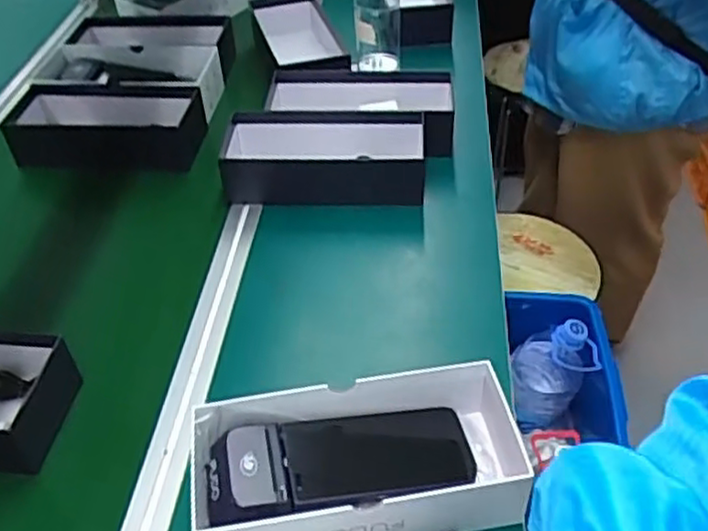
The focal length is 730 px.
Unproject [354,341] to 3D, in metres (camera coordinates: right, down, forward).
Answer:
(0.000, 0.081, 0.779)

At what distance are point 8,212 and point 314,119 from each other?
472 millimetres

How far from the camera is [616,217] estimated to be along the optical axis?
1.30m

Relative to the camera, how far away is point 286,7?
117.8 cm

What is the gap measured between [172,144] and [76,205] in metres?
0.19

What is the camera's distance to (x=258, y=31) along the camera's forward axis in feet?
3.99

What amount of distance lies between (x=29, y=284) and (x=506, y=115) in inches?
42.00

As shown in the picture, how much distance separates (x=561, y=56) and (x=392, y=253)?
1.455 feet

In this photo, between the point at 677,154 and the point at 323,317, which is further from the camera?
the point at 677,154

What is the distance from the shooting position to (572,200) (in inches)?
50.70

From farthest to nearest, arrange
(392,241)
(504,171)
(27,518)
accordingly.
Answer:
(504,171)
(27,518)
(392,241)

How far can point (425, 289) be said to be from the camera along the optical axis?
32.22 inches

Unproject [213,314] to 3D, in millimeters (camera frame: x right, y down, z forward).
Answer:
(-158, 55, 818)

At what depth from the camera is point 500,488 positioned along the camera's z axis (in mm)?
558

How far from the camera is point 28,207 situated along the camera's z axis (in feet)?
3.43

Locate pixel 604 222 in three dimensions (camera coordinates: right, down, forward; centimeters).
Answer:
(45.5, -7.7, 132.0)

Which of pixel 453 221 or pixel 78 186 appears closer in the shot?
pixel 453 221

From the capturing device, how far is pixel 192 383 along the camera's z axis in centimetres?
74.0

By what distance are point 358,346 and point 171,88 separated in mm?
488

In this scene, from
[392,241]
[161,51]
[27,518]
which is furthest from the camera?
[161,51]

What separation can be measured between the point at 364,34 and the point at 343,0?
37.9 centimetres

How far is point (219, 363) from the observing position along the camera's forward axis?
780 mm

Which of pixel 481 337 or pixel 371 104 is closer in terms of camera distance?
pixel 481 337
